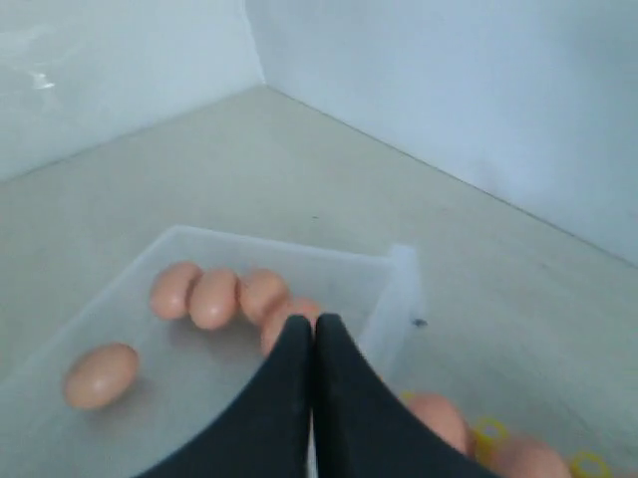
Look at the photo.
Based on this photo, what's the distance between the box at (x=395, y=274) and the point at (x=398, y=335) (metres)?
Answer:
0.060 m
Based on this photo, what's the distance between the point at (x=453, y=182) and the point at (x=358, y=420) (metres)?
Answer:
0.517 m
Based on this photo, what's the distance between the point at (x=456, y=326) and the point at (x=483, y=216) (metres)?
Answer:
0.151 m
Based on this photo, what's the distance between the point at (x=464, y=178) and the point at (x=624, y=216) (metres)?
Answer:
0.180 m
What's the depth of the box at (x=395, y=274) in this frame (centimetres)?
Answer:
35.5 cm
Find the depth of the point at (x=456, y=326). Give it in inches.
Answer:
15.6 in
